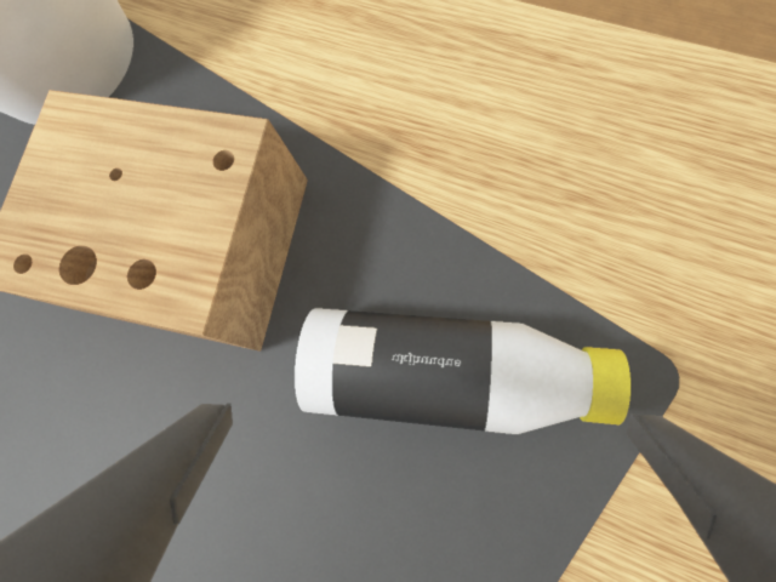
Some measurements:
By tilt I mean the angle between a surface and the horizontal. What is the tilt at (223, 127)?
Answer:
0°.
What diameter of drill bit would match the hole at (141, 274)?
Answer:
1.3 cm.
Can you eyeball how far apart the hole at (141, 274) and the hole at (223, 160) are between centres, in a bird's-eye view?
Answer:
5.8 cm.
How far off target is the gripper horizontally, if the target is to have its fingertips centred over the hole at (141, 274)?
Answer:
13.0 cm.
